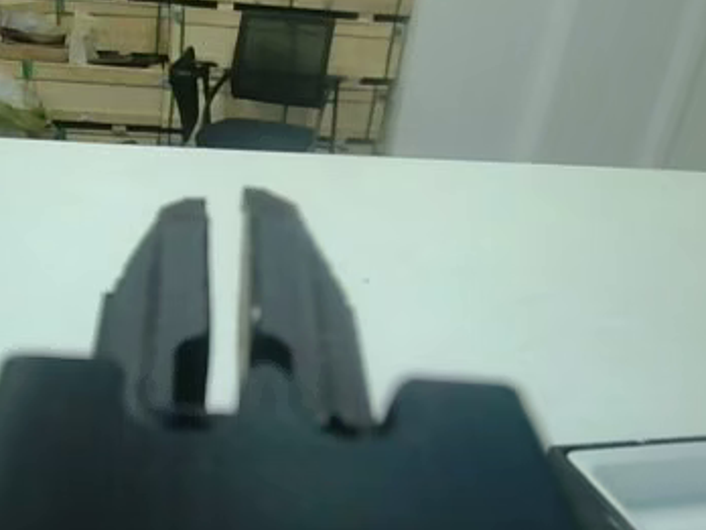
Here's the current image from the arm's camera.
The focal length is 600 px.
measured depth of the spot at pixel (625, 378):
0.35 m.
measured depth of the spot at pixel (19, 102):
2.31 m.
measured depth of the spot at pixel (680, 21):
3.12 m.
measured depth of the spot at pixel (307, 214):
0.53 m.
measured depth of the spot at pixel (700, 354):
0.39 m.
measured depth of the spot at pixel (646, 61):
3.17 m.
